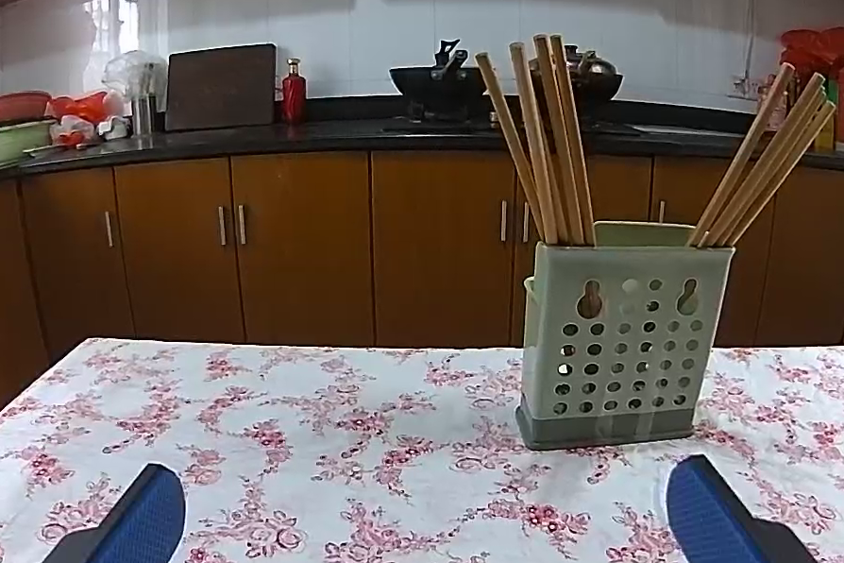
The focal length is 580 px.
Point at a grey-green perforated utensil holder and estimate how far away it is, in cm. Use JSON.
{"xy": [619, 326], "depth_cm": 35.4}
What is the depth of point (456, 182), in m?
1.484
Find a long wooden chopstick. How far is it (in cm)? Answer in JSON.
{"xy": [504, 112], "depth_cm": 29.3}
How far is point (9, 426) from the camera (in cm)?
36.9
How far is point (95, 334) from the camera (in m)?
1.643
